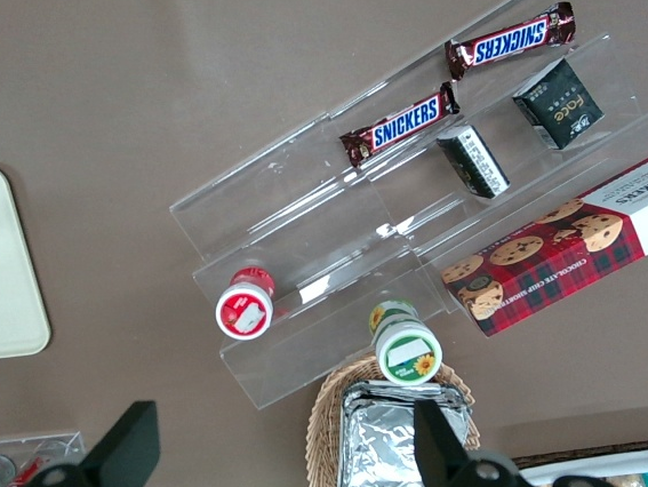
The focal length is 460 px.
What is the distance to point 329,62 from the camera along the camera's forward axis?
1.739 ft

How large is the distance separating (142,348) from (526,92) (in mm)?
547

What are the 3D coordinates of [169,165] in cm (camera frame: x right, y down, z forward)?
(-18.7, -9.5, 54.8)

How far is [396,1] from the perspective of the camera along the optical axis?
1.704ft

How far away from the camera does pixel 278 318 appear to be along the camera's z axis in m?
0.530

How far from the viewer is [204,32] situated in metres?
0.520

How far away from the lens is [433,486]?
0.386 ft

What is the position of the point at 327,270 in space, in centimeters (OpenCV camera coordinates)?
(0.4, 3.4, 57.7)

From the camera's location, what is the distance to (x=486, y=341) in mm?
609

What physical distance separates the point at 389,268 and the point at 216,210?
226 millimetres

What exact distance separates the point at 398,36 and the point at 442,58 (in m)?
0.058

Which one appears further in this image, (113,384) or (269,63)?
(113,384)

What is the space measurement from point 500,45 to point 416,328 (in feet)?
1.078

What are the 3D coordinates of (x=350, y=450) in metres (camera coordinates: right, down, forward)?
(0.032, 0.250, 0.545)

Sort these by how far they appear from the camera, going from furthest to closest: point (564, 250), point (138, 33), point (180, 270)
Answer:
point (180, 270) → point (138, 33) → point (564, 250)

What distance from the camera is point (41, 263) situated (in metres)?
0.573

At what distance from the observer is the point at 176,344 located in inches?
23.71

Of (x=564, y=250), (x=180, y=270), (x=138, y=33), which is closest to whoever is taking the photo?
(x=564, y=250)

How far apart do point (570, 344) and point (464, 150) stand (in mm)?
347

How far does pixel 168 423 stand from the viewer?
0.641 metres

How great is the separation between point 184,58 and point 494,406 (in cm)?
60.2

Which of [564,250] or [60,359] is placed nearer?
[564,250]

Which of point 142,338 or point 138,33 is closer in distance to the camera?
point 138,33
